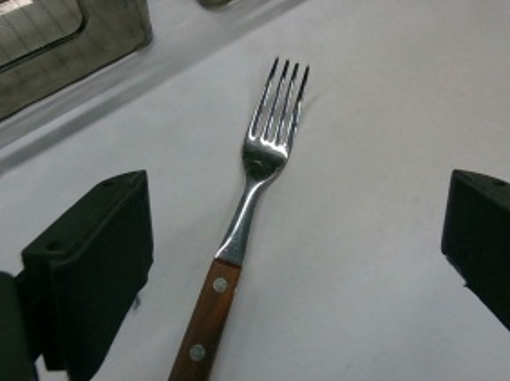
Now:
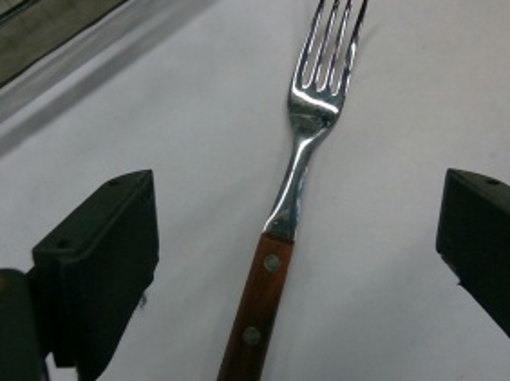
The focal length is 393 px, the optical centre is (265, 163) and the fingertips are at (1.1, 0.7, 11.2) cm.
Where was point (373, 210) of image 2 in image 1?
[314, 244]
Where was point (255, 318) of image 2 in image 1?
[202, 336]
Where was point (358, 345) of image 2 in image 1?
[299, 368]
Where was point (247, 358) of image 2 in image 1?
[192, 373]
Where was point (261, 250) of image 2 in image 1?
[211, 273]
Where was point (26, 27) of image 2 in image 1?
[22, 78]
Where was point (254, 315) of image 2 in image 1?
[201, 333]
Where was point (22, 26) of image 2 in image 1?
[19, 76]
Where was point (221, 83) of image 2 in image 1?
[186, 133]
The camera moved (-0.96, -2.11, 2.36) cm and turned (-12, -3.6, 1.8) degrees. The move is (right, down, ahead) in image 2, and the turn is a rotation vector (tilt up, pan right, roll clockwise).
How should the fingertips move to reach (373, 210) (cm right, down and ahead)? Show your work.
In image 1: (314, 244)
Lens distortion: small
Corrected for the turn = (314, 244) rotated by (12, 3.6, -1.8) degrees = (339, 159)
Shift in y = 159 - 210 = -51 px
Pixels from centre = 159 - 163 = -4 px
Depth = (focal length · move down - pixels from centre · move ahead) / shift = (393 · (-2.11) - (-4) · 2.36) / (-51) = (-829.23 - (-9.44)) / (-51) = -819.79 / (-51) = 16.1 cm
Right of the camera = (x - centre x) · depth / focal length = (373 - 265) · 16.1 / 393 = 4.4 cm
Down from the camera = (y - centre y) · depth / focal length = (210 - 163) · 16.1 / 393 = 1.9 cm
Offset = (right, down, depth) - fingertips = (4.4, 1.9, 16.1) - (1.1, 0.7, 11.2) = (3.3, 1.2, 4.9) cm
Between the fingers? no
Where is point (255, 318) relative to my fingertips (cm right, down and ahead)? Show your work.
In image 1: (202, 336)
Lens distortion: small
Corrected for the turn = (202, 336) rotated by (12, 3.6, -1.8) degrees = (234, 245)
Shift in y = 245 - 318 = -73 px
Pixels from centre = 245 - 163 = 82 px
Depth = (focal length · move down - pixels from centre · move ahead) / shift = (393 · (-2.11) - 82 · 2.36) / (-73) = (-829.23 - 193.52) / (-73) = -1022.75 / (-73) = 14.0 cm
Right of the camera = (x - centre x) · depth / focal length = (255 - 265) · 14.0 / 393 = -0.4 cm
Down from the camera = (y - centre y) · depth / focal length = (318 - 163) · 14.0 / 393 = 5.5 cm
Offset = (right, down, depth) - fingertips = (-0.4, 5.5, 14.0) - (1.1, 0.7, 11.2) = (-1.5, 4.8, 2.8) cm
Between the fingers? no
